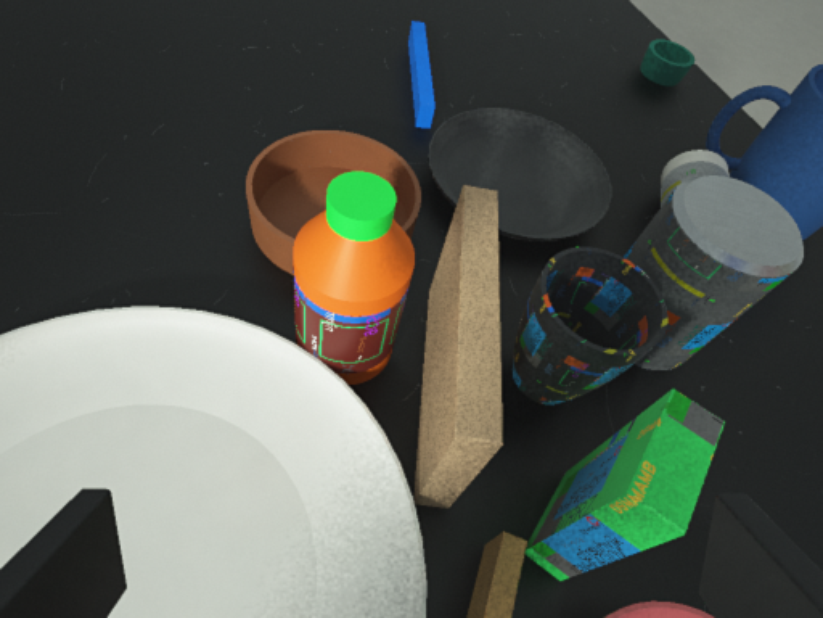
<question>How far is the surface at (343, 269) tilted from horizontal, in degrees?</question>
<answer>56°</answer>
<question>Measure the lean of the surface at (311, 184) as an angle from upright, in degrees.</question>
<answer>90°</answer>
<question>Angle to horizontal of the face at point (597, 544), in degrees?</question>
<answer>90°</answer>
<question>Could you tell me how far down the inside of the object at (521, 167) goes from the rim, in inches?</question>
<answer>0.6 in</answer>
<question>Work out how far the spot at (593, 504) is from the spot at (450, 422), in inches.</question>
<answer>2.6 in</answer>
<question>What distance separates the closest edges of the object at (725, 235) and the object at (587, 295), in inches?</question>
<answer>0.8 in</answer>
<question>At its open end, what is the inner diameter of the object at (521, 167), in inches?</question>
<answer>5.8 in</answer>
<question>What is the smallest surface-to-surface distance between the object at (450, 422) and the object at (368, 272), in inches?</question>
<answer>0.8 in</answer>
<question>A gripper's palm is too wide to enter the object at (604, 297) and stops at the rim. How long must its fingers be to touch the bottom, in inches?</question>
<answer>3.2 in</answer>
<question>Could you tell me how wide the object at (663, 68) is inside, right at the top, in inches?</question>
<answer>1.6 in</answer>
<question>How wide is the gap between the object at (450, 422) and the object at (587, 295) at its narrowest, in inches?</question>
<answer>1.0 in</answer>
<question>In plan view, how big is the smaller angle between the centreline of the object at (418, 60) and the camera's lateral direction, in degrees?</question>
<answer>87°</answer>
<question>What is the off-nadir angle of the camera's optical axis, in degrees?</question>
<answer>35°</answer>
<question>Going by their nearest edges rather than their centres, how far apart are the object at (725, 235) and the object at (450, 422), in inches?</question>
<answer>3.8 in</answer>
